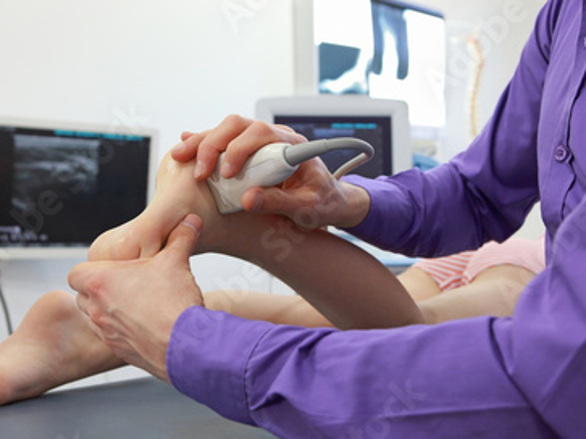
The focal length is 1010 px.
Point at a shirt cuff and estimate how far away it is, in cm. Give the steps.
Location: (213, 365)
Edge pixels: (200, 307), (230, 418)
Size in the image = √((230 - 200)² + (418 - 307)²) = 115 px
Actual size ≈ 10.8 cm
Distance from the camera = focal length · actual size / size in the image = 1010 · 10.8 / 115 = 94.9 cm
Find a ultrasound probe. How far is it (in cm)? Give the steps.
Location: (280, 168)
Edge pixels: (210, 189), (367, 142)
Size in the image = √((367 - 210)² + (189 - 142)²) = 164 px
Actual size ≈ 17.6 cm
Distance from the camera = focal length · actual size / size in the image = 1010 · 17.6 / 164 = 108.4 cm
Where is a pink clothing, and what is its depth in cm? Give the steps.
Location: (485, 260)
Edge pixels: (426, 273), (543, 249)
Size in the image = √((543 - 426)² + (273 - 249)²) = 119 px
Actual size ≈ 20.2 cm
Distance from the camera = focal length · actual size / size in the image = 1010 · 20.2 / 119 = 171.4 cm
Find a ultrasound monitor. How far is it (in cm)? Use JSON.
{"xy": [33, 186], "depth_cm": 182.5}
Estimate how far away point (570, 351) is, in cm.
84.8
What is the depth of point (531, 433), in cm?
86.7
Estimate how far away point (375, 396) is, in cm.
89.2
